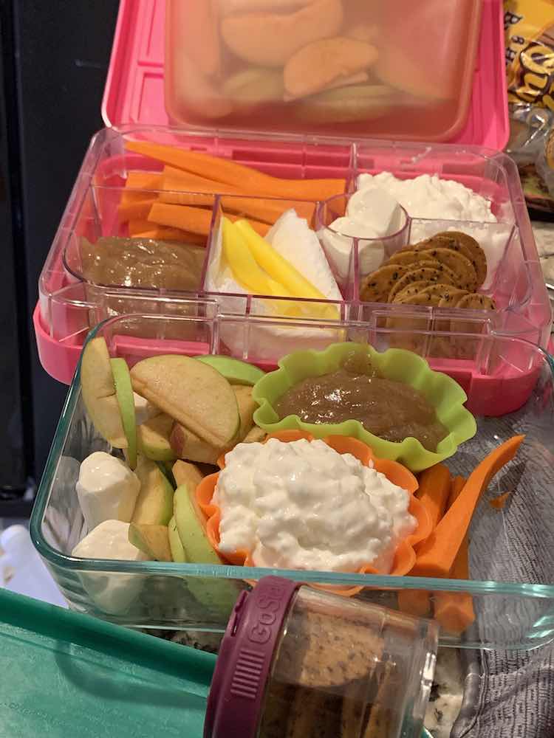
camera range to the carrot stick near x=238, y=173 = 53.9 centimetres
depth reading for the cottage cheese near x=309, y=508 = 36.0 centimetres
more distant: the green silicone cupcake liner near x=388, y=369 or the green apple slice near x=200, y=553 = the green silicone cupcake liner
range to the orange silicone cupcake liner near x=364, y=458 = 40.0 centimetres
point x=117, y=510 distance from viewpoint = 37.9 centimetres
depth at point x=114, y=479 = 37.9 centimetres
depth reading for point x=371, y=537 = 36.2 centimetres
